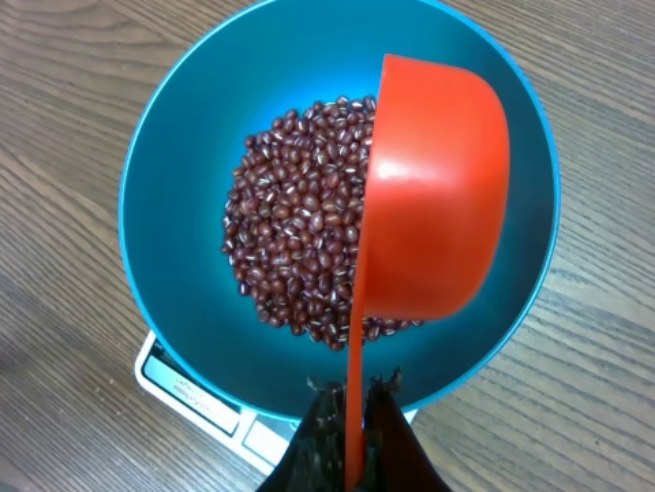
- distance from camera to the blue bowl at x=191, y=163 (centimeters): 21
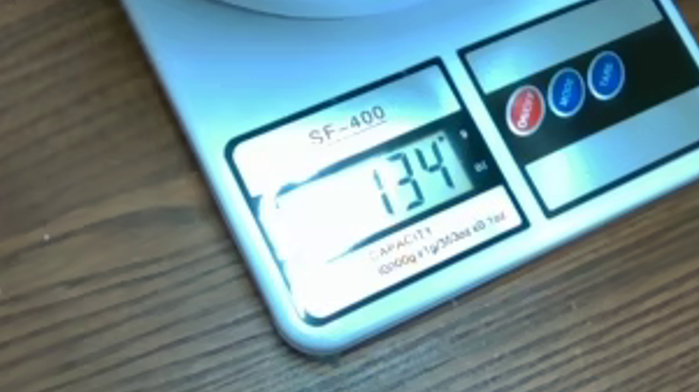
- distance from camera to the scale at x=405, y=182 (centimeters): 21
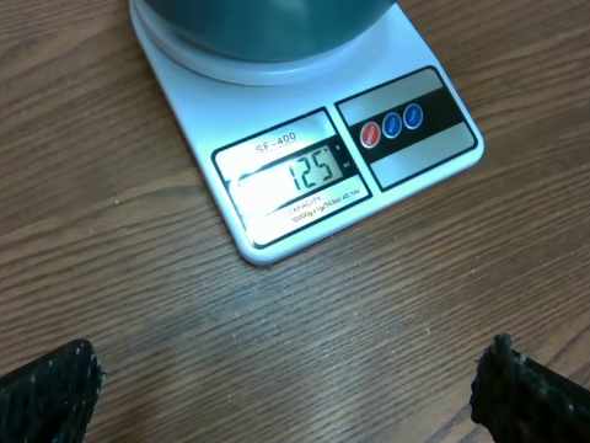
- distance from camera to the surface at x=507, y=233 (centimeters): 23
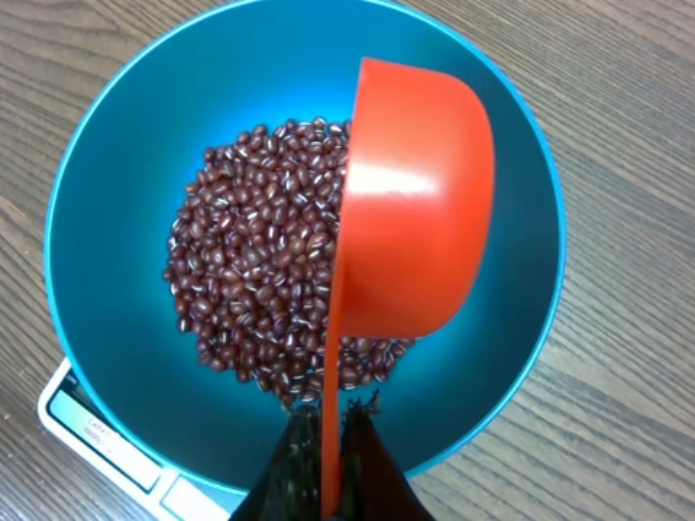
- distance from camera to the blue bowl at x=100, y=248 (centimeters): 17
